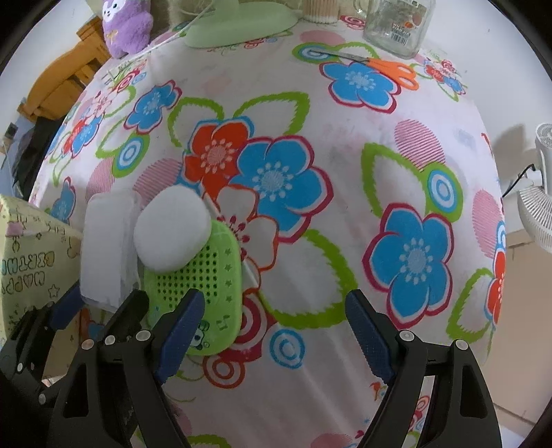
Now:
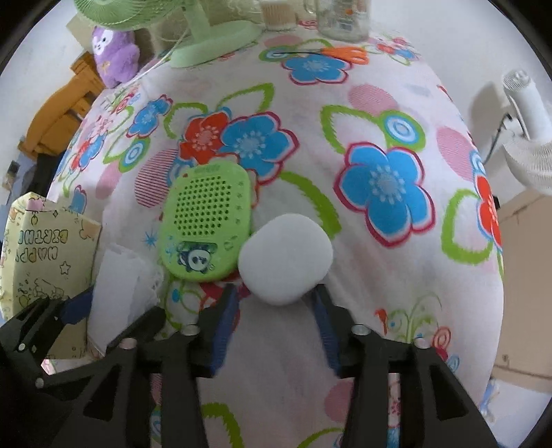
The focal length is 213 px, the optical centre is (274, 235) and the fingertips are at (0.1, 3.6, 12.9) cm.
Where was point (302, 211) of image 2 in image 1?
[323, 285]
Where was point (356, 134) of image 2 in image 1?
[397, 191]
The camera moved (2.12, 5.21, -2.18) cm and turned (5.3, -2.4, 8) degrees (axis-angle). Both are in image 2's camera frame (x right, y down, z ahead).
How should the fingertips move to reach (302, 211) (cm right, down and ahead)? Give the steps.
Same point in image 1: (323, 285)
Lens distortion: small
With the camera's turn undone = (323, 285) rotated by (-5.3, 2.4, -8) degrees = (342, 299)
Shift in y = 299 − 211 = 88 px
Pixels from centre = 299 − 235 = 64 px
Depth = (focal length × move down − pixels from centre × move ahead) / shift = (213 × 5.21 − 64 × (-2.18)) / 88 = (1109.73 − (-139.52)) / 88 = 1249.25 / 88 = 14.2 cm
Right of the camera = (x − centre x) × depth / focal length = (302 − 274) × 14.2 / 213 = 1.9 cm
Down from the camera = (y − centre y) × depth / focal length = (211 − 235) × 14.2 / 213 = -1.6 cm
Offset = (right, down, depth) − fingertips = (1.9, -1.6, 14.2) − (0.1, 3.6, 12.9) = (1.8, -5.2, 1.3) cm
Between the fingers? no
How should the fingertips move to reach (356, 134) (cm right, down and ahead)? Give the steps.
Same point in image 1: (397, 191)
Lens distortion: too large to triangulate
Depth ≈ 15.3 cm
Right of the camera ≈ 6.8 cm
Down from the camera ≈ -8.5 cm
Offset = (right, down, depth) − fingertips = (6.8, -8.5, 15.3) − (0.1, 3.6, 12.9) = (6.7, -12.1, 2.4) cm
Between the fingers? no
